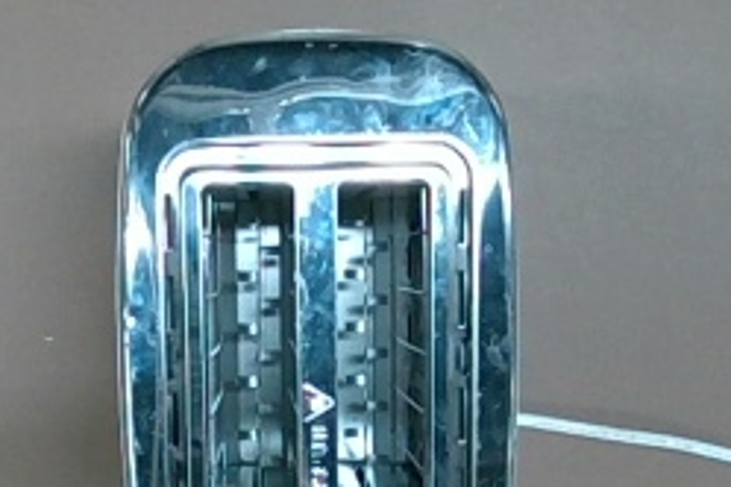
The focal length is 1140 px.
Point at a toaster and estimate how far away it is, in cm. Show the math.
Location: (321, 365)
Opposite edges: (118, 354), (514, 346)
Apparent size = sqrt((514 - 118)^2 + (354 - 346)^2) = 396 px
Physical size: about 15.4 cm
Depth = focal length * physical size / apparent size = 1140 * 15.4 / 396 = 44.3 cm
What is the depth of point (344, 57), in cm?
42.9
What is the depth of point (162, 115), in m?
0.43
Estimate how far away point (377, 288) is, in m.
0.51
